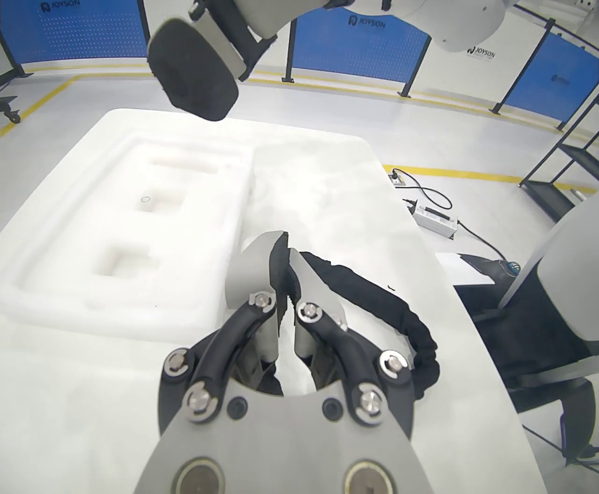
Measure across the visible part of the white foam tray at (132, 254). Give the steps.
Physical size ~ 19.7 cm
Edge pixels: (48, 216), (231, 253)
Size in the image = sqrt((231 - 48)**2 + (253 - 216)**2) = 187 px
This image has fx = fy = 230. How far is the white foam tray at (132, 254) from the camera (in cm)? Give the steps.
Depth = focal length * physical size / size in the image = 230 * 19.7 / 187 = 24.2 cm
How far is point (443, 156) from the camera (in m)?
1.849
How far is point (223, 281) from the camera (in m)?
0.220
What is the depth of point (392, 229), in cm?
36.3
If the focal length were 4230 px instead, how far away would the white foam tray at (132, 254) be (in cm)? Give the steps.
Depth = focal length * physical size / size in the image = 4230 * 19.7 / 187 = 445.6 cm
